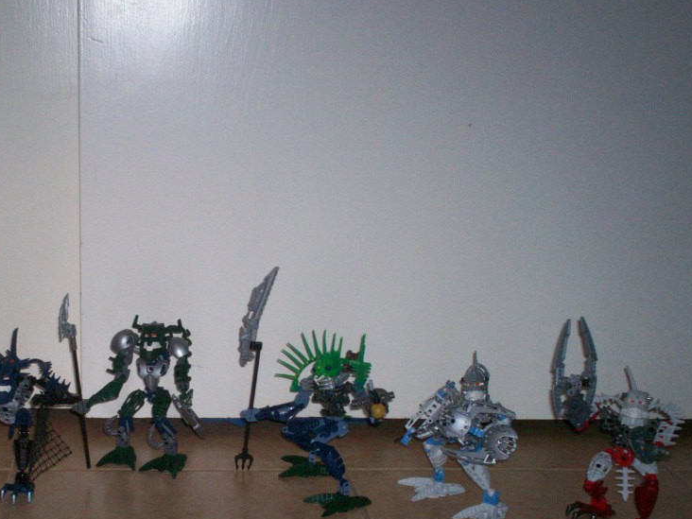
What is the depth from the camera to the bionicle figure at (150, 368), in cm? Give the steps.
Edge pixels: (135, 317), (134, 468)
Actual size parallel to the image plane ≈ 17.6 cm
Size in the image = √((135 - 134)² + (468 - 317)²) = 151 px
Focal length ≈ 1190 px
Depth = focal length × actual size / size in the image = 1190 × 17.6 / 151 = 138.7 cm
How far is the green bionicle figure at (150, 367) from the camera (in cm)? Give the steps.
Edge pixels: (136, 316), (136, 468)
Actual size parallel to the image plane ≈ 17.6 cm
Size in the image = 468 - 316 = 152 px
Depth = focal length × actual size / size in the image = 1190 × 17.6 / 152 = 137.8 cm
